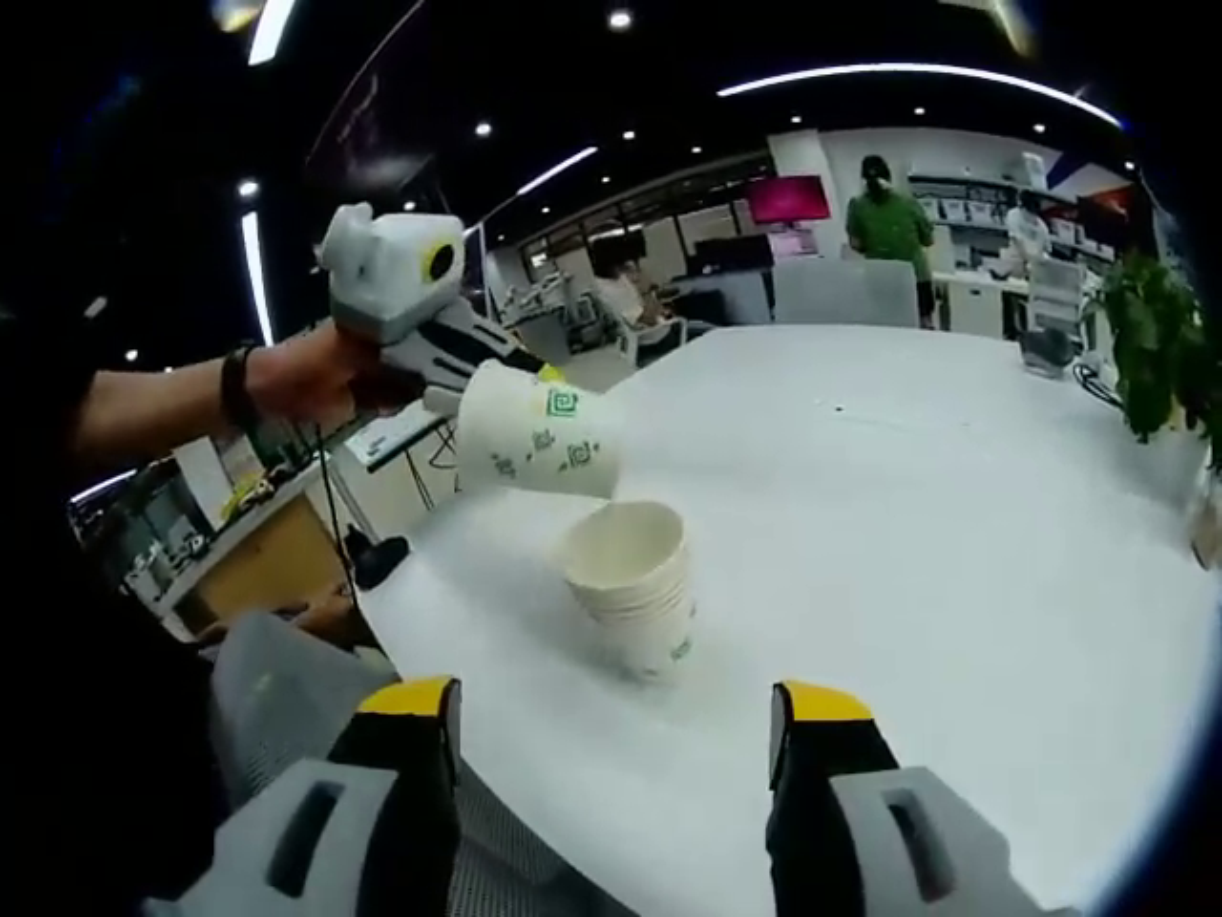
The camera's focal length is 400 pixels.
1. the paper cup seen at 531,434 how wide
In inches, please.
roughly 2.2 inches
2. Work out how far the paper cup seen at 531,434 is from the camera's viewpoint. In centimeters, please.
Depth: 19.5 centimeters.
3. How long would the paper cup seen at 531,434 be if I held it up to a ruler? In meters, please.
Roughly 0.082 meters at its longest.
